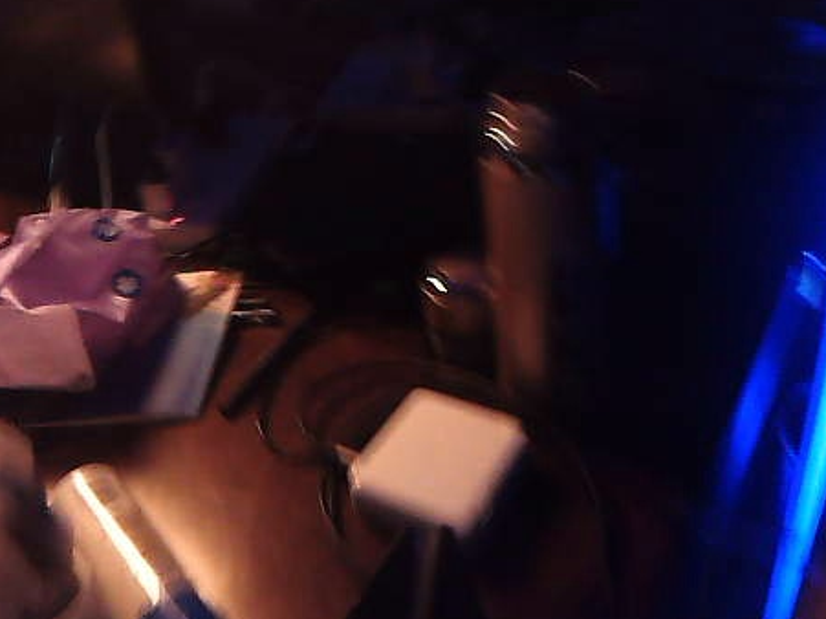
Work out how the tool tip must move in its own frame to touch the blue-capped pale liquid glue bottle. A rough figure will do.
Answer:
0.16 meters to the left, then 0.28 meters down, then 0.17 meters forward.
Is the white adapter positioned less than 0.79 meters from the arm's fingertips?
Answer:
Yep.
